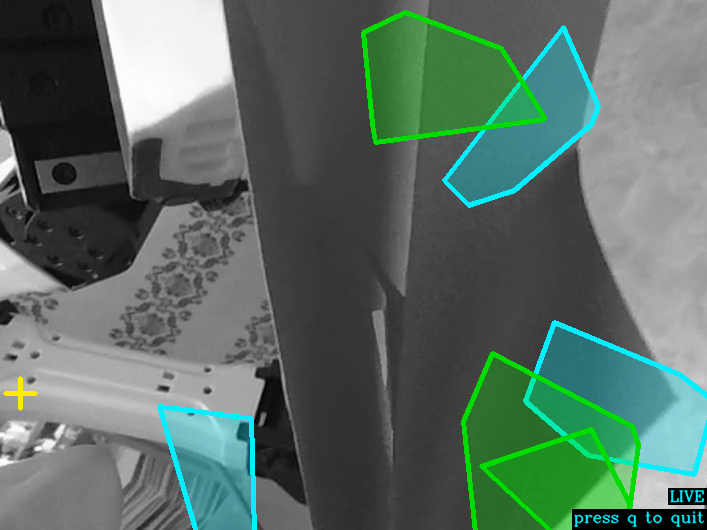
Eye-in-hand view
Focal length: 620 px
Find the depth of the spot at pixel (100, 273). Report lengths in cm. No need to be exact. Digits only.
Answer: 30
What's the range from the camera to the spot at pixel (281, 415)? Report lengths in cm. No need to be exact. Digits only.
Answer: 44
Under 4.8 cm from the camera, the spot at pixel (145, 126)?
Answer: no
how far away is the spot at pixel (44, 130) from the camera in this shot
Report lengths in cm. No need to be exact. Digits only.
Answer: 17
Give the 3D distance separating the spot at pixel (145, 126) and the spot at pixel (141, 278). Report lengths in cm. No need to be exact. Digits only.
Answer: 67
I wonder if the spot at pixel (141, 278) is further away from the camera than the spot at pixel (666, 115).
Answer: yes
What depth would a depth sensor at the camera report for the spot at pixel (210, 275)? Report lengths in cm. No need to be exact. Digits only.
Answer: 76
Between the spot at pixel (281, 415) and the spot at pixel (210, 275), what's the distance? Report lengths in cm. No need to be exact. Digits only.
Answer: 35
